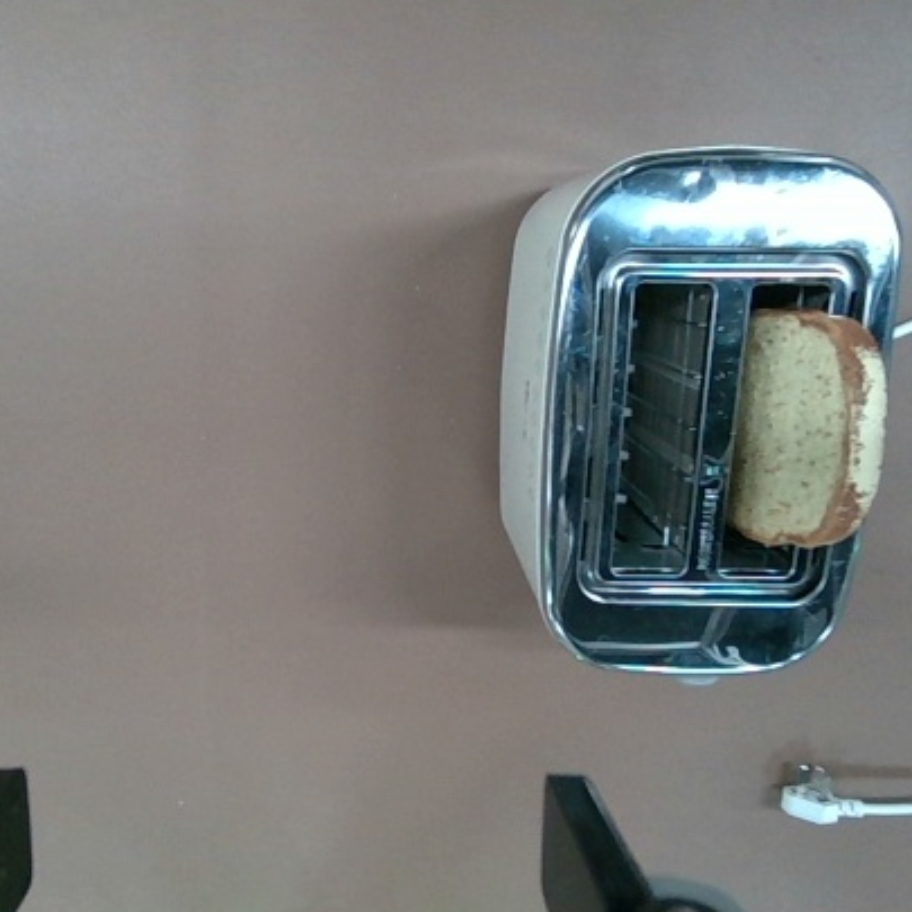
Q1. Hey, how wide's the bread?
A1. 65 mm

Q2. Give me the longest visible dimension of the bread.
A2. 99 mm

